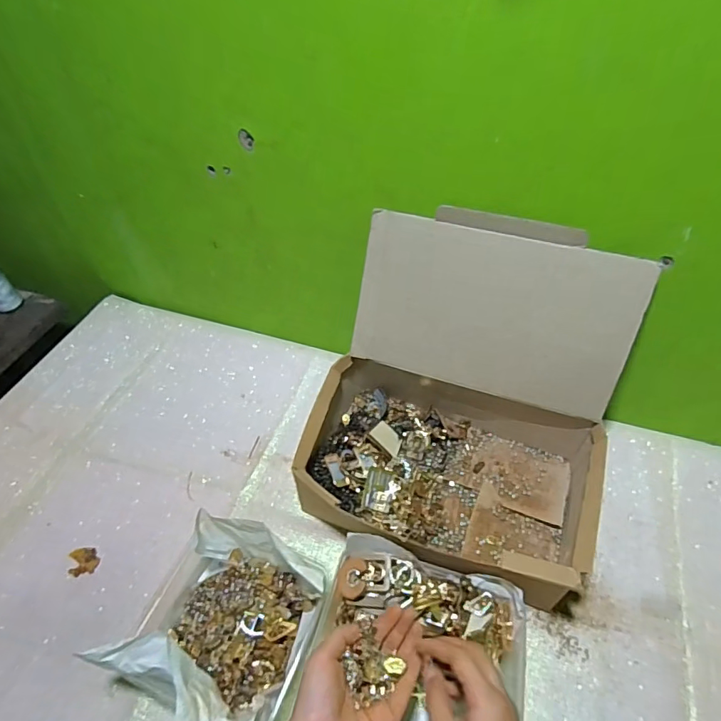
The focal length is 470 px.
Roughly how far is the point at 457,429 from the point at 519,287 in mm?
223

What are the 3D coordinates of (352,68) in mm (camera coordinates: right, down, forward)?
(-8, -283, 459)

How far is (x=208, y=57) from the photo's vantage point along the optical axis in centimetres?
49.5

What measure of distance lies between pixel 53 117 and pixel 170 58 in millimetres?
237

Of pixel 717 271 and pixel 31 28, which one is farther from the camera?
pixel 31 28

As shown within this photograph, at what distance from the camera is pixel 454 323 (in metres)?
0.574

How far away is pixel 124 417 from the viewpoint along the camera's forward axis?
0.705 meters

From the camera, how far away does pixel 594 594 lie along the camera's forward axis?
1.740ft

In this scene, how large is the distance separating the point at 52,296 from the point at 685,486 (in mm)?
1052

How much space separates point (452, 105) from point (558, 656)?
0.568 meters

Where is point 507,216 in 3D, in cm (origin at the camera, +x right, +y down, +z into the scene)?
(15.6, -15.2, 50.2)

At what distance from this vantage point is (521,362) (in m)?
0.559

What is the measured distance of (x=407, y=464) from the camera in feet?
1.990

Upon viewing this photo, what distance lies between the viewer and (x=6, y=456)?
658 mm

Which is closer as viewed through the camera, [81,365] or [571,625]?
[571,625]

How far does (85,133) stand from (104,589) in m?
0.582

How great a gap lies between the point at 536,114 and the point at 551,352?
25.1 centimetres

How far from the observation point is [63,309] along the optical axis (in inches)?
34.29

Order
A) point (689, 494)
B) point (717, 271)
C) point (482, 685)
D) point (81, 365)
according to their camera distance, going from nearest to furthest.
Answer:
point (482, 685) → point (717, 271) → point (689, 494) → point (81, 365)

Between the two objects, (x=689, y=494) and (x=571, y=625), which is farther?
(x=689, y=494)

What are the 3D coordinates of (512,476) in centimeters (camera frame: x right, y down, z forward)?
(19.9, 15.1, 61.9)

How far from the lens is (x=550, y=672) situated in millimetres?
487

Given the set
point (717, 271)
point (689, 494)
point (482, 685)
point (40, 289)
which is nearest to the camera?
point (482, 685)
